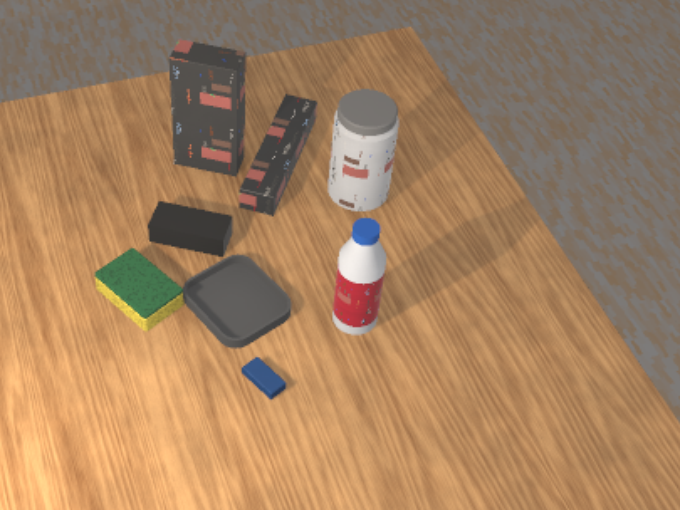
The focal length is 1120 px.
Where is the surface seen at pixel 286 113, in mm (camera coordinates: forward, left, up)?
(1503, 73, 191)

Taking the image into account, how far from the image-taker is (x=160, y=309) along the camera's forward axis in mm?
1283

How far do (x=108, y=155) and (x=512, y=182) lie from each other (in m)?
0.539

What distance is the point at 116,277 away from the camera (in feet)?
4.263

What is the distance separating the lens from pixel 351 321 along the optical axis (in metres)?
1.290

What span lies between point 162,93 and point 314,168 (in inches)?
10.11

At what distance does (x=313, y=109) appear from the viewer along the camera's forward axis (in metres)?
1.512

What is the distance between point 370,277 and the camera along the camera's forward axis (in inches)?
48.56

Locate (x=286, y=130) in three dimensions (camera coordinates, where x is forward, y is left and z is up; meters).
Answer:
(1.481, 0.072, 0.166)

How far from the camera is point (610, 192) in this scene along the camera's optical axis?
106.86 inches

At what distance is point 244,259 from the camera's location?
135.6 cm

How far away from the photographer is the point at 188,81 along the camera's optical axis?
1.359 metres

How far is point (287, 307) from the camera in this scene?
1308 millimetres

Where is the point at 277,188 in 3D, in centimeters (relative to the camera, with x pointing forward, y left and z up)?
(140.8, 7.9, 8.4)

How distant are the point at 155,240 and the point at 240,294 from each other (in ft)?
0.443
